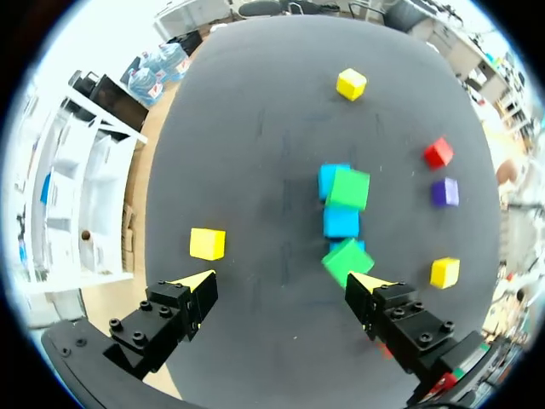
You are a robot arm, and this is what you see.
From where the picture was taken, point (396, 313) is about 51 mm away.
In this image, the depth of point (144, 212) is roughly 1012 mm.
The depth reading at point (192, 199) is 214 mm.
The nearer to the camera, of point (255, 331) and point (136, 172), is point (255, 331).
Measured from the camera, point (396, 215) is 184 mm away.
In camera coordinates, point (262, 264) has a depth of 194 mm.
